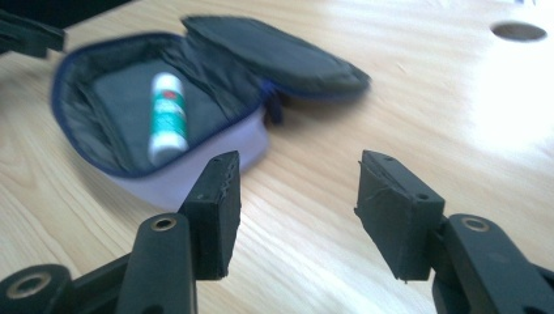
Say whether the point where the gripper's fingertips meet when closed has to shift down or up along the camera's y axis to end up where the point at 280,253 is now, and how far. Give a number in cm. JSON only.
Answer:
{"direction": "down", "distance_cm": 5.0}

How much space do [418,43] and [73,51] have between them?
14.05 inches

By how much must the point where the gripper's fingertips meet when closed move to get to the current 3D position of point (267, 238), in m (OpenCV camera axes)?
(-0.014, 0.043, 0.060)

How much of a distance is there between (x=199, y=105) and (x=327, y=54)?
0.425ft

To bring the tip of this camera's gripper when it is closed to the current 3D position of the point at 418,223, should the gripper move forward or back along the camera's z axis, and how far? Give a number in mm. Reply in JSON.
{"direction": "back", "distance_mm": 42}

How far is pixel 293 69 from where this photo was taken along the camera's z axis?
0.715ft

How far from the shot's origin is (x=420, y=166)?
197 mm

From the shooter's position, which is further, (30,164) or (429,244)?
(30,164)

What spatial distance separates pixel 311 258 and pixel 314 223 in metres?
0.023

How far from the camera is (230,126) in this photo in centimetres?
18.5

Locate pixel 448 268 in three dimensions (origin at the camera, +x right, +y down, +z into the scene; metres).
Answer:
(0.040, 0.026, 0.066)

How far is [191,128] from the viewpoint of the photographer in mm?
242

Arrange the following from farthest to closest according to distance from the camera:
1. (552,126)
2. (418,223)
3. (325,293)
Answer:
(552,126)
(325,293)
(418,223)

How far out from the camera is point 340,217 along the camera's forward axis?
0.177 meters

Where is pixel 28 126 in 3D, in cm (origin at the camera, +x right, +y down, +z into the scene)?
(-24.5, -3.0, 27.8)

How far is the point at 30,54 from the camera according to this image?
28.2 cm

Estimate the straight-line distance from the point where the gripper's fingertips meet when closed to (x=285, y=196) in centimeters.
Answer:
8.2

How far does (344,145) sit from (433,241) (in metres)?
0.151

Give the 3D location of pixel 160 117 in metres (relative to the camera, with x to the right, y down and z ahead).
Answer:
(-0.088, -0.030, 0.215)

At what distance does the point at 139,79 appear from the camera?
30.0cm

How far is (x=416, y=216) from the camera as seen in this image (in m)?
0.070

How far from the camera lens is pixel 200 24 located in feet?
1.045

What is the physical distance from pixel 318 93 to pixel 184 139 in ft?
0.341

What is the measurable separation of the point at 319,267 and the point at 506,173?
14.0 cm

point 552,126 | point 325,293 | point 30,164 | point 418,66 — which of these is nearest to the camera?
point 325,293

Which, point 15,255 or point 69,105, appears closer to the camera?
point 15,255

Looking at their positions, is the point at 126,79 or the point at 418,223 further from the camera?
the point at 126,79
